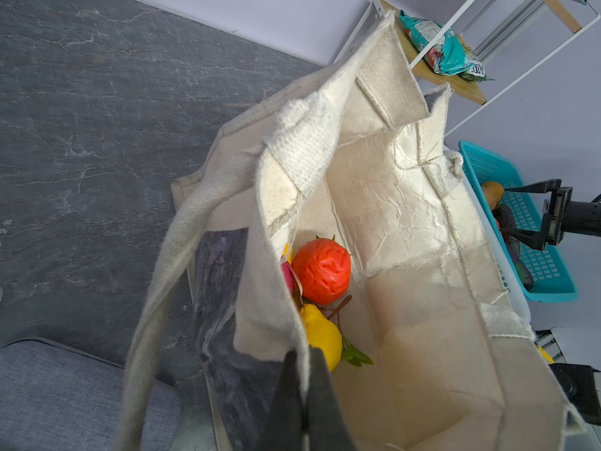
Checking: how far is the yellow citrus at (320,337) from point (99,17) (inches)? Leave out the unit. 21.9
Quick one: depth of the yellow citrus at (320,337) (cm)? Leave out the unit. 25.9
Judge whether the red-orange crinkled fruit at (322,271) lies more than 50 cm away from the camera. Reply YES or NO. NO.
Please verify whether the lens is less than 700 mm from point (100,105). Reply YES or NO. YES.
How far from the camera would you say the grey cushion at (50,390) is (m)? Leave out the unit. 0.205
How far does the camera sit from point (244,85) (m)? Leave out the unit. 0.490
